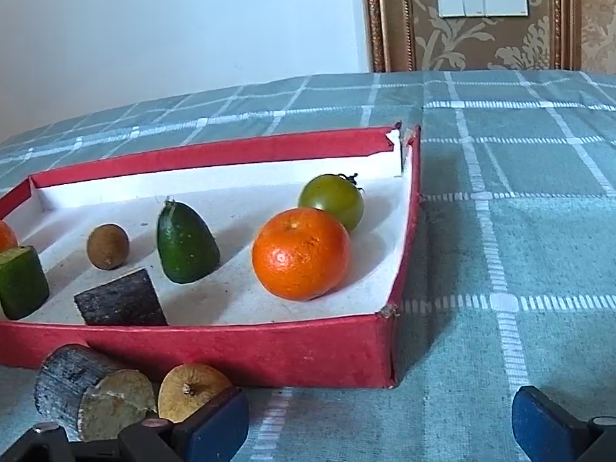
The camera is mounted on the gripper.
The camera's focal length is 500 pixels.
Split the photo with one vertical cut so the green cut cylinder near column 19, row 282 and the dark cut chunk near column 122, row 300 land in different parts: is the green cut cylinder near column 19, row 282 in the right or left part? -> left
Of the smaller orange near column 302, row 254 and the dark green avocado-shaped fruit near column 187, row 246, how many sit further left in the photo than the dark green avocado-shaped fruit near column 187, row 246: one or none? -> none
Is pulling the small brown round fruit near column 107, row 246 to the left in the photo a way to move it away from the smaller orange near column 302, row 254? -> yes
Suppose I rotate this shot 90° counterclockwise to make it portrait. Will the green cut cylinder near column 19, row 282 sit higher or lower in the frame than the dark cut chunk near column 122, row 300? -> lower
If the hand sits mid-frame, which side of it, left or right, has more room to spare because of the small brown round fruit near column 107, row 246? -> right
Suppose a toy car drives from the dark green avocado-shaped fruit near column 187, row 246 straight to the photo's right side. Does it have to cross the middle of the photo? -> yes
